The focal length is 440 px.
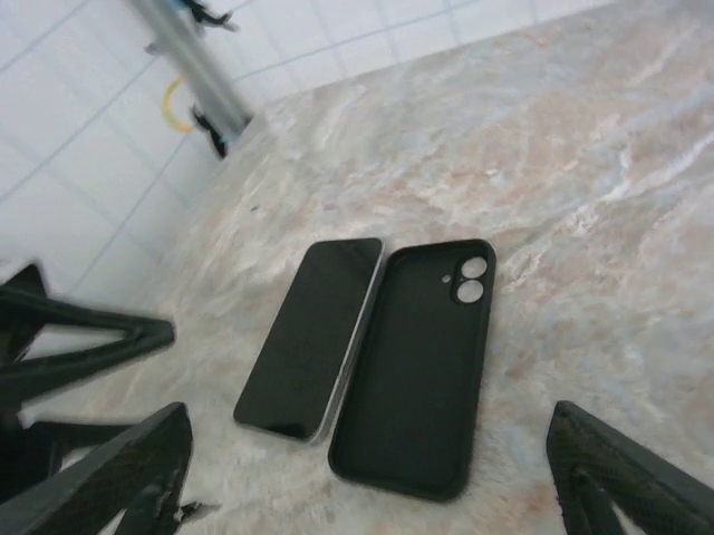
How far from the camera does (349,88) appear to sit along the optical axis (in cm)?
51.8

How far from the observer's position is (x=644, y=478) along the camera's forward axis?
0.207ft

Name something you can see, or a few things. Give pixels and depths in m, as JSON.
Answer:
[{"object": "empty black phone case", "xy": [420, 362], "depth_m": 0.244}]

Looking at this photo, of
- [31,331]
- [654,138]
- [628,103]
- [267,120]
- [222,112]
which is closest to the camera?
[31,331]

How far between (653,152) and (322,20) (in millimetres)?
389

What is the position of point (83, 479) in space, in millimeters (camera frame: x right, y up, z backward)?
(-40, -31, -62)

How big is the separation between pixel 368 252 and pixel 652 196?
6.88 inches

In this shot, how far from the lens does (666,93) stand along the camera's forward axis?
292mm

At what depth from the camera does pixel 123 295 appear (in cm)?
50.6

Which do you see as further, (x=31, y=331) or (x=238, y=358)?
(x=238, y=358)

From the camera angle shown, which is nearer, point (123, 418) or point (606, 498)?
point (606, 498)

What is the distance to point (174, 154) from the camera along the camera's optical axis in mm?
573

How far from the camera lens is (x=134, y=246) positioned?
521 millimetres

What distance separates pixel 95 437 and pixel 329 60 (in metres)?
0.48

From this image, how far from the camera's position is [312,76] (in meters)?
0.57

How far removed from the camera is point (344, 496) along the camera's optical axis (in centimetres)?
22.0

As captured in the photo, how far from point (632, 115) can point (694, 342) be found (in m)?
0.17

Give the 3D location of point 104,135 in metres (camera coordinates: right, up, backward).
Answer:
(-0.293, 0.152, -0.493)
